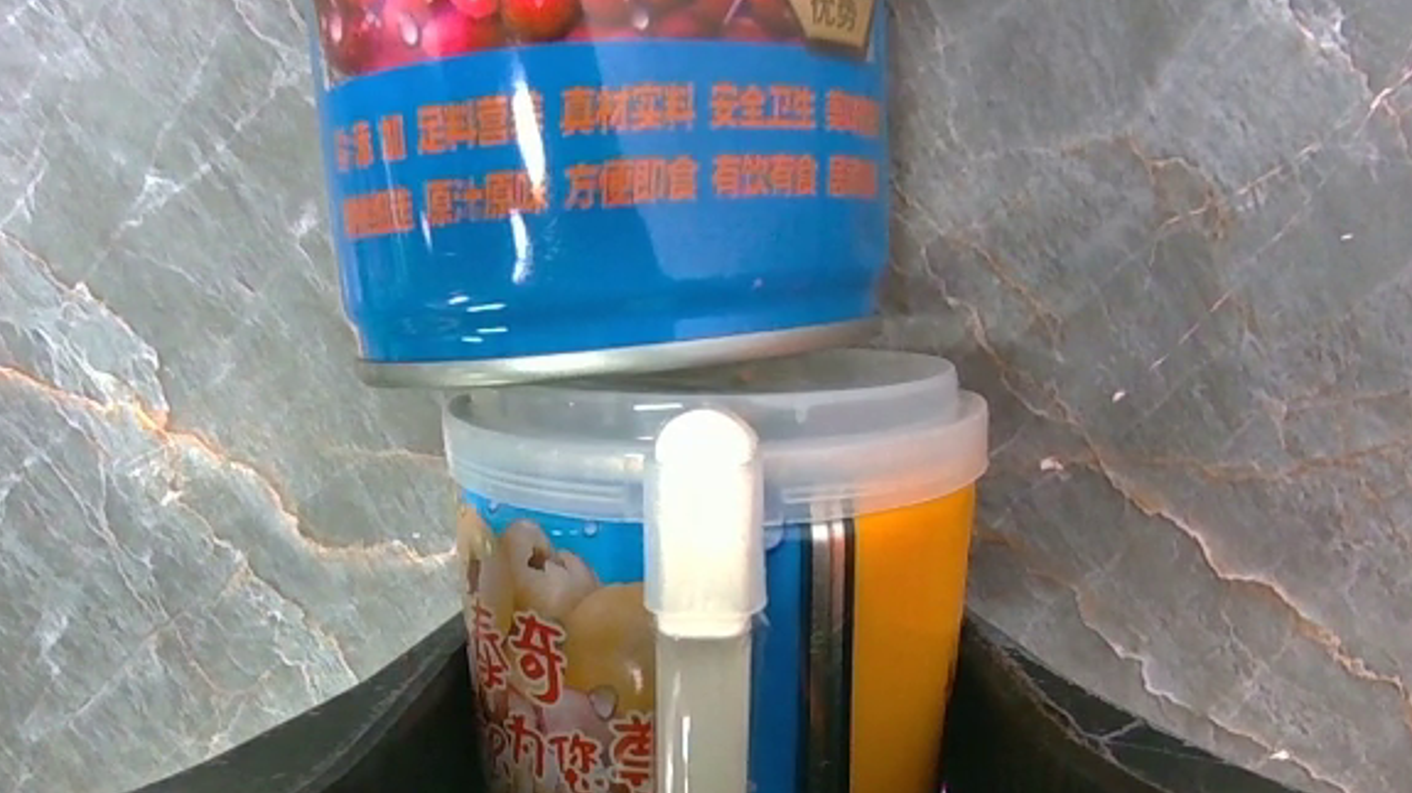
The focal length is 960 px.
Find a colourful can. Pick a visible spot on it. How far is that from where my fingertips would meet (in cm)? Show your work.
Where the fingertips would meet: at (719, 639), depth ≈ 14.9 cm
Colourful can: at (602, 148), depth ≈ 8.5 cm
Forward = object depth - fingertip depth = 8.5 - 14.9 = -6.4 cm
Right of the fingertips ≈ -1.0 cm
Down from the fingertips ≈ -5.1 cm
Total distance = sqrt(forward^2 + right^2 + down^2) = sqrt((-6.4)^2 + (-1.0)^2 + (-5.1)^2) = 8.2 cm
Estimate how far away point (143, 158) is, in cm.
15.6
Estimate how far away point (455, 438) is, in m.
0.106
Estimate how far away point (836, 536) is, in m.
0.095
